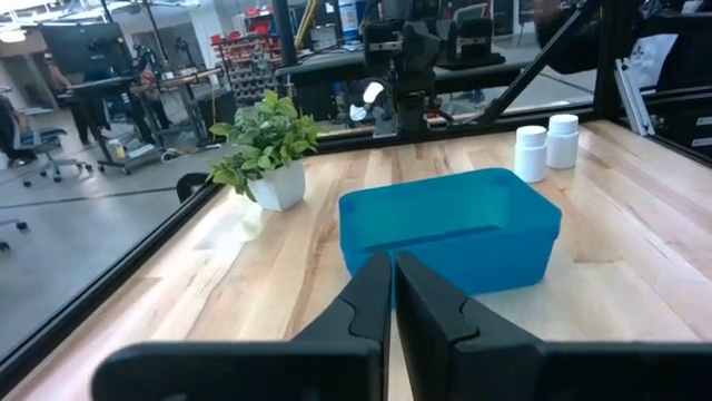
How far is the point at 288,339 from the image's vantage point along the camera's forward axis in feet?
0.95

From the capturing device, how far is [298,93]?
1029mm

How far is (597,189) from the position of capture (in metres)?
0.41

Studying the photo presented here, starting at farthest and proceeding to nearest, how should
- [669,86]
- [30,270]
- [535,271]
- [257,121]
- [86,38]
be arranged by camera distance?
1. [86,38]
2. [30,270]
3. [669,86]
4. [257,121]
5. [535,271]

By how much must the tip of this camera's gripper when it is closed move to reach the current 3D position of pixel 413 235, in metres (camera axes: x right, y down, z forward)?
(0.046, 0.013, 0.263)

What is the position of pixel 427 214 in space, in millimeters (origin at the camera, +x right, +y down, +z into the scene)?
(71, 11, 374)

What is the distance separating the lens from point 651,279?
0.930 ft

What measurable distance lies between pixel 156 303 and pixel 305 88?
31.01 inches

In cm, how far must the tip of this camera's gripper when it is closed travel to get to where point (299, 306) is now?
23.2

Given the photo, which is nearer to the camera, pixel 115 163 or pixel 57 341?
pixel 57 341

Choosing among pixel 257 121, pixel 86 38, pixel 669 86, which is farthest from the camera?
pixel 86 38

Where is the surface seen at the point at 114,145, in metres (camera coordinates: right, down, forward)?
(-2.224, -0.531, 3.244)

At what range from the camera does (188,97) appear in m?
3.34

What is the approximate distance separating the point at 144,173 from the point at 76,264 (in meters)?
1.38

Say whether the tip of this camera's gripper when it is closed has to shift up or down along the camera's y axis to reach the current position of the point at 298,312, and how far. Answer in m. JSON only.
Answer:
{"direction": "down", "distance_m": 0.076}

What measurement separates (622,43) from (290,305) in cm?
63.4

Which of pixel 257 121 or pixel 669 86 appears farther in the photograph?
pixel 669 86

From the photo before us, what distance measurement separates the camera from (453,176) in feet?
1.19

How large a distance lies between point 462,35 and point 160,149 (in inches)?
138.46

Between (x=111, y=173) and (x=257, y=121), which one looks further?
(x=111, y=173)

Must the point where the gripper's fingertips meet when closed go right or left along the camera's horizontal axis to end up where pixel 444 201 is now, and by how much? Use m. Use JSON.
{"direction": "right", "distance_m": 0.077}

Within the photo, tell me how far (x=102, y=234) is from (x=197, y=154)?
1.35 metres

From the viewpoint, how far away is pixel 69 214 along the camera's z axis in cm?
258.2

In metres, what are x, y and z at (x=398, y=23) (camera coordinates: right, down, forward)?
(0.056, -0.256, 0.511)

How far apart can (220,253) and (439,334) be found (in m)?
0.40

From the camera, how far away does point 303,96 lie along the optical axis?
1.03m

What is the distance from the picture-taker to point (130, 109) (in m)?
3.30
